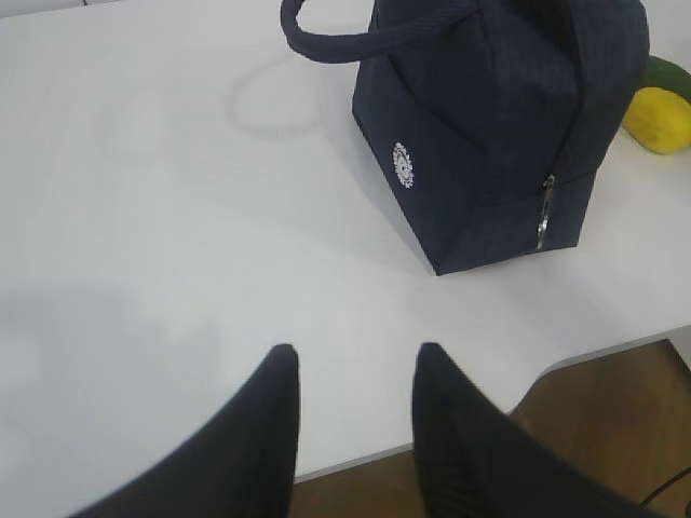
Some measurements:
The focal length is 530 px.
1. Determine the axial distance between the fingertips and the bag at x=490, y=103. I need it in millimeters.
200
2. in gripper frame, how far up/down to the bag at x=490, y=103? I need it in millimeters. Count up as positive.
39
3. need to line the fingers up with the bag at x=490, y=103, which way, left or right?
right
